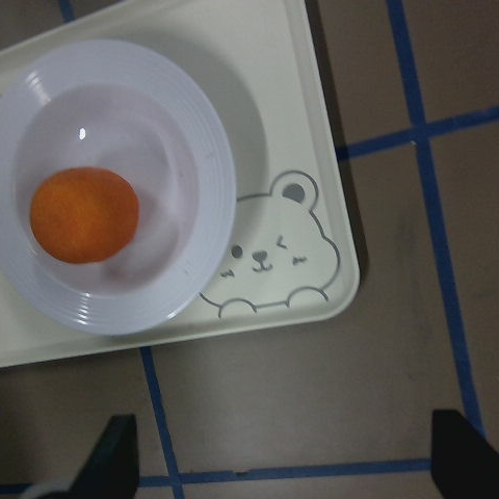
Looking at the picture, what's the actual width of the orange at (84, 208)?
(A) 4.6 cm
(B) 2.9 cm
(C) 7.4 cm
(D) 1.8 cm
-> C
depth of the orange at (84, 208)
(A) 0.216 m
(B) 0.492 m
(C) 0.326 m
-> C
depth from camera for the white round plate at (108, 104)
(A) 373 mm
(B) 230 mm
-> A
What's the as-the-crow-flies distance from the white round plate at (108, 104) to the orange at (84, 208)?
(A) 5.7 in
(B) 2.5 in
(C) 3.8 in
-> C
